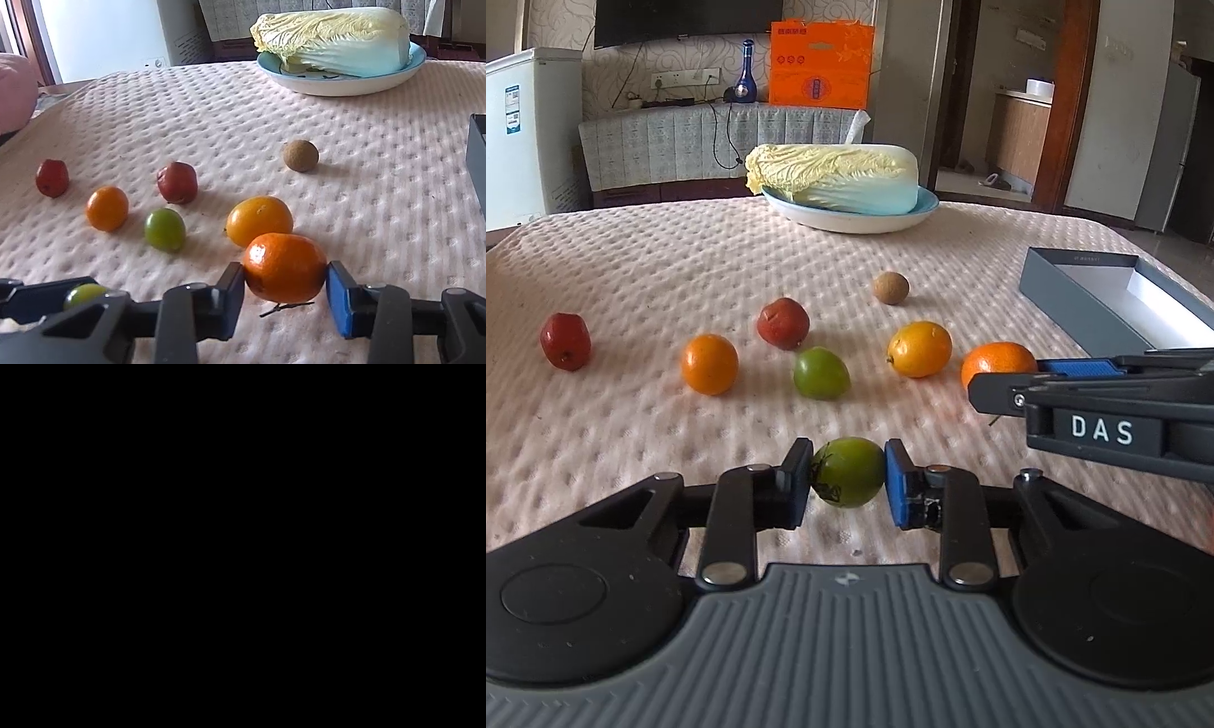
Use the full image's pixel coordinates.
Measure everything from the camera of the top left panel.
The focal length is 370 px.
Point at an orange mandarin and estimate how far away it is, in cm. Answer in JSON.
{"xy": [284, 266], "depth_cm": 13.2}
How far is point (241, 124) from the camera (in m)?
0.360
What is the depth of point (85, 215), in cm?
26.6
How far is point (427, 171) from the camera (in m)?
0.262
